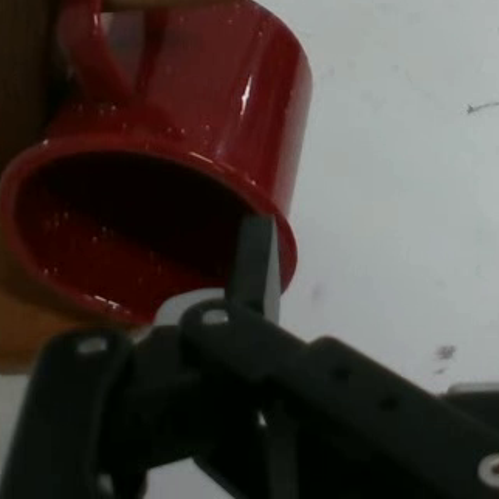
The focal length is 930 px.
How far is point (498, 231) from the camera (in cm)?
46.8
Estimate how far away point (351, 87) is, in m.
0.501
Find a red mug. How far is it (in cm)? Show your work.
Location: (174, 138)
Edges: (58, 112), (292, 189)
Apparent size = √((292 − 58)² + (189 − 112)²) = 246 px
True size ≈ 8.0 cm
Depth = focal length × true size ÷ apparent size = 930 × 8.0 ÷ 246 = 30.2 cm
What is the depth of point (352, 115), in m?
0.489
